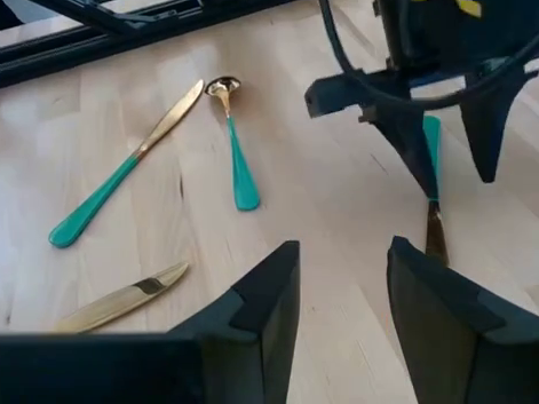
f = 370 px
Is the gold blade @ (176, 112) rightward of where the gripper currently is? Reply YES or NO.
NO.
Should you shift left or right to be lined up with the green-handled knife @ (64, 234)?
Left.
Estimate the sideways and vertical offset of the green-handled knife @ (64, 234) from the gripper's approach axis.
0.213 meters to the left, 0.077 meters down.
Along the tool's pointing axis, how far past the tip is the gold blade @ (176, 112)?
0.303 meters.
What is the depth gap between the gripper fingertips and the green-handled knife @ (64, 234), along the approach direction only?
0.175 meters.
